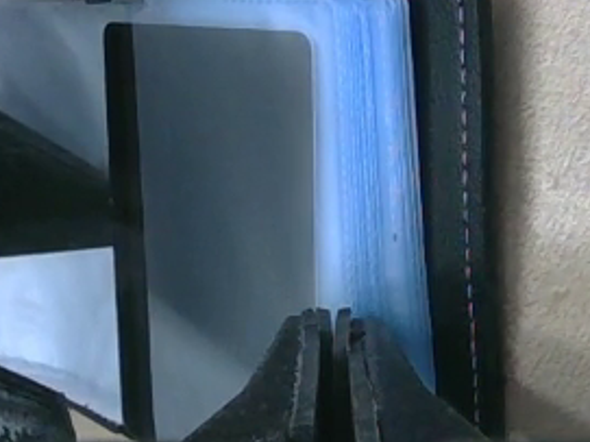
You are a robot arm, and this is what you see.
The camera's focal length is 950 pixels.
How much more distant than the surface at (x=255, y=162) is the surface at (x=16, y=136)? Use centimeters. A rough figure will do. Format: JSON -> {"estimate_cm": 3}
Depth to the surface at (x=105, y=51), please. Use centimeters. A rough figure will do. Format: JSON -> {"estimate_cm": 19}
The surface at (x=88, y=364) — depth? Use centimeters. A rough figure will do. Format: JSON -> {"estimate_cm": 22}
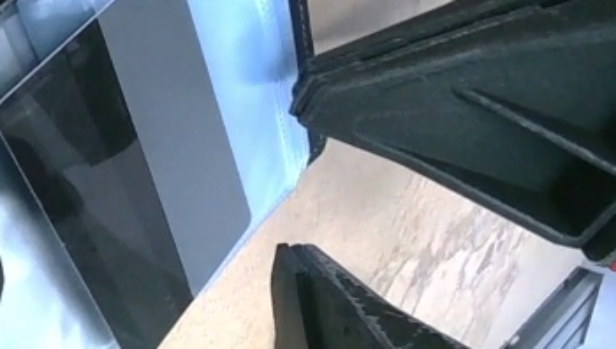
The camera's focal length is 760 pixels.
How much more distant than the surface at (x=36, y=154) is the surface at (x=454, y=7)? Use centimeters. A rough figure will do. Format: JSON -> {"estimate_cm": 6}
Depth to the surface at (x=46, y=207), please. Use centimeters. A rough figure will do. Format: JSON -> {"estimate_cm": 15}
The surface at (x=611, y=124) — depth? Use centimeters. A rough figure will do. Format: JSON -> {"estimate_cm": 20}
